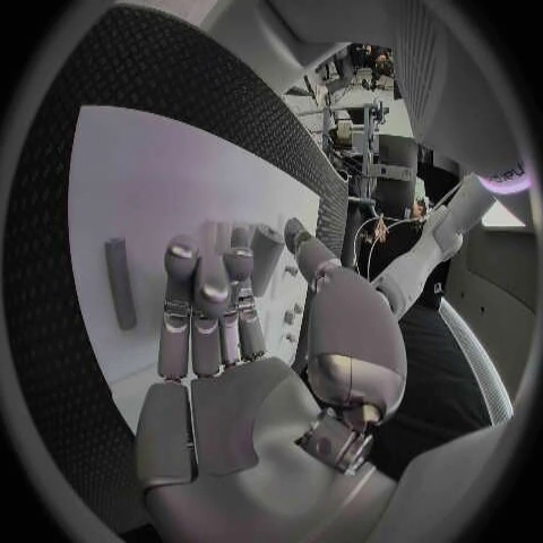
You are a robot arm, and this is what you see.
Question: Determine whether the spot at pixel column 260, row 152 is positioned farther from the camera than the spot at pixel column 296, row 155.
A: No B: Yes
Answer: A

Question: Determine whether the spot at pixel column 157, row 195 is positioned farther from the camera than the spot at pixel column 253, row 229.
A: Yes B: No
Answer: B

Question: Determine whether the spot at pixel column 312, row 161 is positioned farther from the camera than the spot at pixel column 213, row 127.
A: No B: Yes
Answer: B

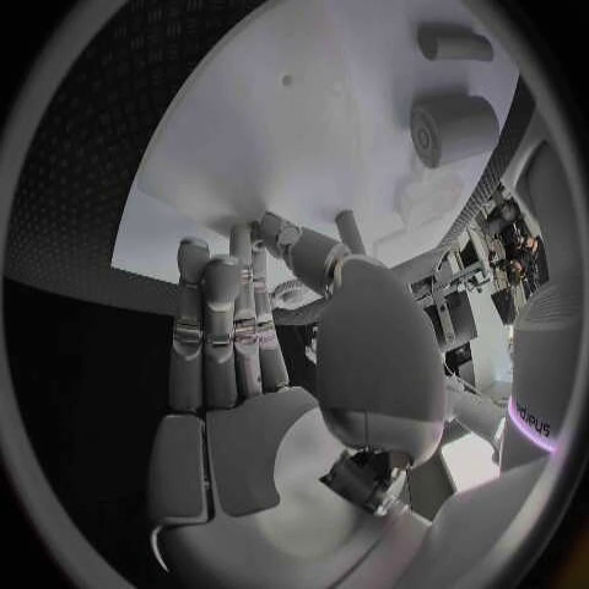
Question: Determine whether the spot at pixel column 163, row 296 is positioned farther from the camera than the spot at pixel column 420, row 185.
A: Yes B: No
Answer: A

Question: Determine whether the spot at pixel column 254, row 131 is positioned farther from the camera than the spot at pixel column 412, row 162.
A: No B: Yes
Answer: A

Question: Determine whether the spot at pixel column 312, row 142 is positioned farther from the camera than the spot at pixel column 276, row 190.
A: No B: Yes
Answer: A

